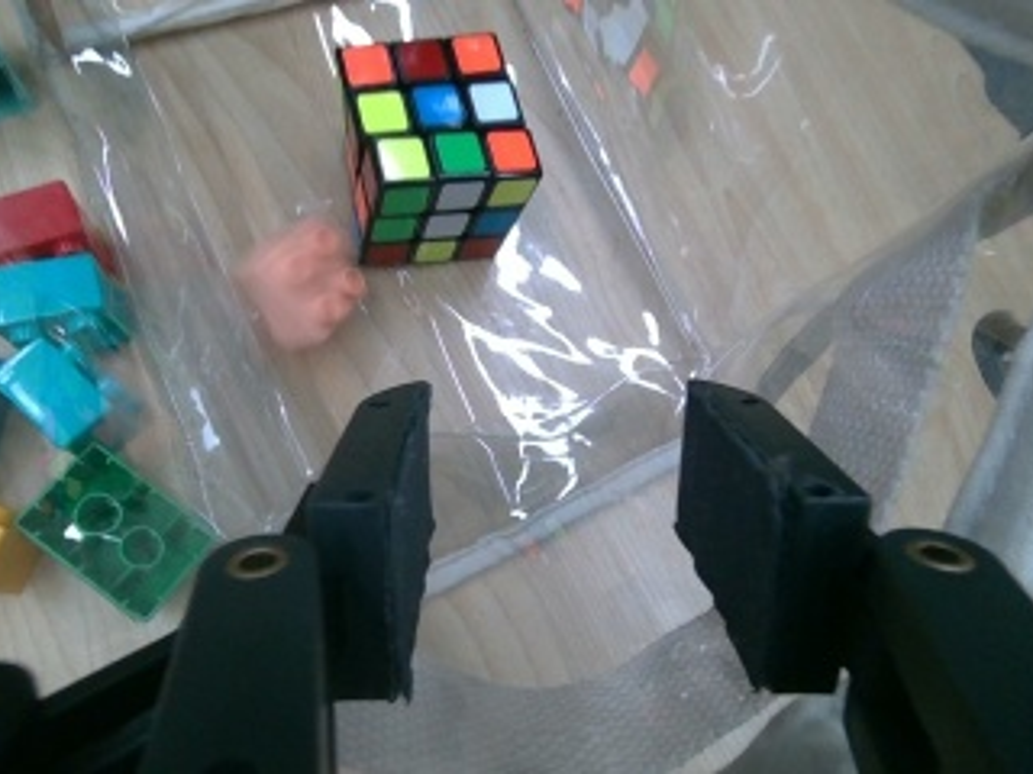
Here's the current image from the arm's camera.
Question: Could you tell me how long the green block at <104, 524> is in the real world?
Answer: ~4.6 centimeters

